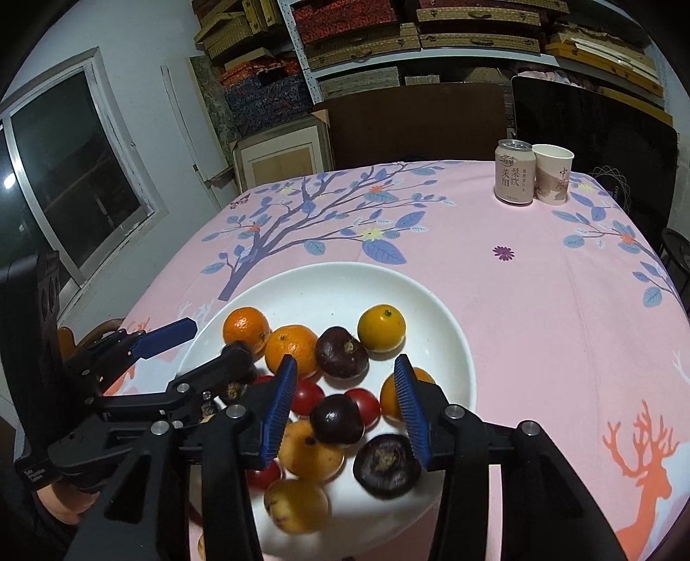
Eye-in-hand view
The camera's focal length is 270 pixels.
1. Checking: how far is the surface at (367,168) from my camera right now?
Roughly 53 centimetres from the viewpoint.
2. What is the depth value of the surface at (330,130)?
Around 113 centimetres.
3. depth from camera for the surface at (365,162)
Estimated at 119 centimetres.
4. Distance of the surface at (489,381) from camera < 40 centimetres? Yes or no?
Yes
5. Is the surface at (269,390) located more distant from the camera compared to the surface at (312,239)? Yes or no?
No
